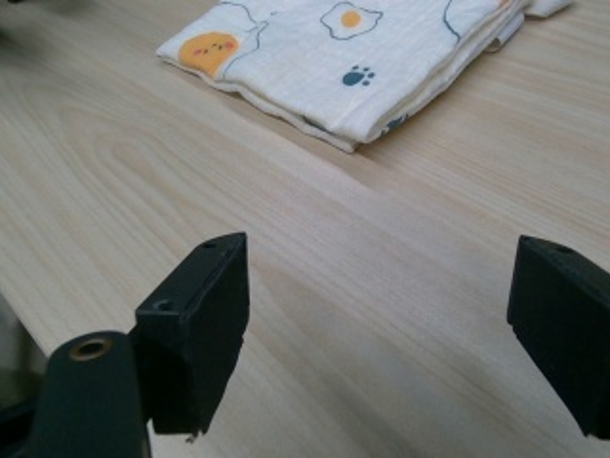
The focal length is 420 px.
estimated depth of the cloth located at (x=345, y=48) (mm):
198
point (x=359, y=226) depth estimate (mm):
152
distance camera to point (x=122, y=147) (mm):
203
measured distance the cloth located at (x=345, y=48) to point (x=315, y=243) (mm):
105
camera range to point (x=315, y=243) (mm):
151
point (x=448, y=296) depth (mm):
130
